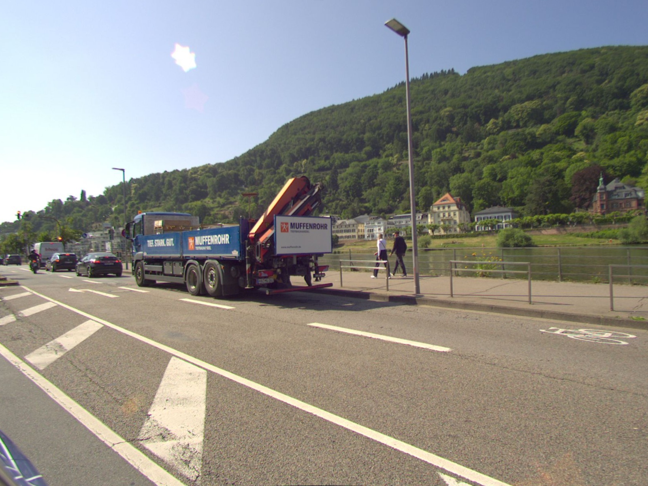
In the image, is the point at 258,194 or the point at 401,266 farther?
the point at 401,266

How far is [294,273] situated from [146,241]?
8.21 metres

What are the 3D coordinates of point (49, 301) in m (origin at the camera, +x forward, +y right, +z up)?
(12.28, -8.38, -1.73)

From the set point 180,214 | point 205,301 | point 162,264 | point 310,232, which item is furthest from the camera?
point 180,214

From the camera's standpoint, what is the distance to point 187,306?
10.9m

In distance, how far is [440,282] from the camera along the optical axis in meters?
13.9

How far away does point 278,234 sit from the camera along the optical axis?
1003 centimetres

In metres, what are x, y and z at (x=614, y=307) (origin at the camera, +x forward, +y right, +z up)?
(8.00, 5.72, -1.23)

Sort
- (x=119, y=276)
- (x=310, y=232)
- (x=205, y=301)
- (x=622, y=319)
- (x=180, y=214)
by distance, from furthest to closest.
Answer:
(x=119, y=276), (x=180, y=214), (x=205, y=301), (x=310, y=232), (x=622, y=319)

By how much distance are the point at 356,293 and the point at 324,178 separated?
3.41 meters

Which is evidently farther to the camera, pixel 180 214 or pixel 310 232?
pixel 180 214

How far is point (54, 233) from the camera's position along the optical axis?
54.0 m

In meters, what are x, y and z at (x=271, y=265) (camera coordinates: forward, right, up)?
(10.97, -1.42, -0.60)

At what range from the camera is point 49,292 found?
15.4m

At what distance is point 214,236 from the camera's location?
11.8 metres

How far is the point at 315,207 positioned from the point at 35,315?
23.9 feet

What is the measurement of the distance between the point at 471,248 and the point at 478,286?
2.41 m

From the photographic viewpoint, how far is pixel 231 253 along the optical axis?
11.2 metres

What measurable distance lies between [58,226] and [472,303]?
6117 cm

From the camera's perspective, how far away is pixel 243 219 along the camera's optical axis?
10.8m

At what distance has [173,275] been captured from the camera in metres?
14.2

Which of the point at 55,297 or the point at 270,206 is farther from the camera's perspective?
the point at 55,297

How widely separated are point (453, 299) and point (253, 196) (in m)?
5.83
